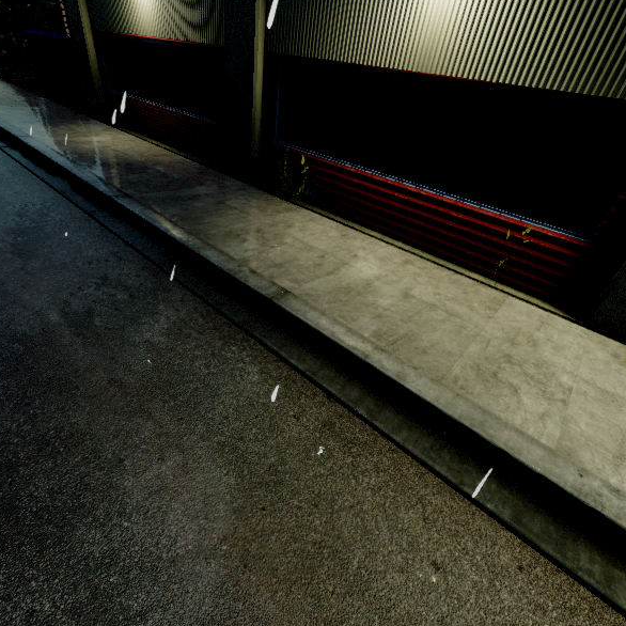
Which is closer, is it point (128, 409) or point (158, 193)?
point (128, 409)

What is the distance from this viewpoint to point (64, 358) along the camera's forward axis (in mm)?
3255

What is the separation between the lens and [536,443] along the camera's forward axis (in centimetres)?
283

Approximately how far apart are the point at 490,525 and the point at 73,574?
2754 mm

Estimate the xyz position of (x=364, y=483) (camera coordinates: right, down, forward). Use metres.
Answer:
(0.40, 1.32, 2.66)

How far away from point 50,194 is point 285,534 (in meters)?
7.34

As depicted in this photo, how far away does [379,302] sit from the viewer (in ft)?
14.3

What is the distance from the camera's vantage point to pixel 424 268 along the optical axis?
5361 millimetres

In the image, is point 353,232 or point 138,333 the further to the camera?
point 353,232

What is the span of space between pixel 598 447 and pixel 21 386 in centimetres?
497

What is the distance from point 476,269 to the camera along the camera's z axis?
5.71 metres

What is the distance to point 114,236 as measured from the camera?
5409 mm

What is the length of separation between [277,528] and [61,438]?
1786mm

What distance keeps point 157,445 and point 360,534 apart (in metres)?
1.65

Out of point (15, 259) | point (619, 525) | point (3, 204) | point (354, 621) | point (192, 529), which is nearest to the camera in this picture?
point (354, 621)

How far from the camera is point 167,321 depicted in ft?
12.8

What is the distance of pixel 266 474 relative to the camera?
260 centimetres

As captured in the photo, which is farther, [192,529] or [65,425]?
[65,425]

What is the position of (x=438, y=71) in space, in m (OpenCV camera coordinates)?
(1.85, -3.56, 5.03)

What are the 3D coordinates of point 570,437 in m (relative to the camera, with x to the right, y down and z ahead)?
(2.23, 1.07, 2.97)

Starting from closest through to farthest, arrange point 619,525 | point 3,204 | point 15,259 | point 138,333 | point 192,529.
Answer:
1. point 192,529
2. point 619,525
3. point 138,333
4. point 15,259
5. point 3,204

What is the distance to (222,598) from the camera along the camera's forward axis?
1.97 meters

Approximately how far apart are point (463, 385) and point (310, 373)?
1.49 metres
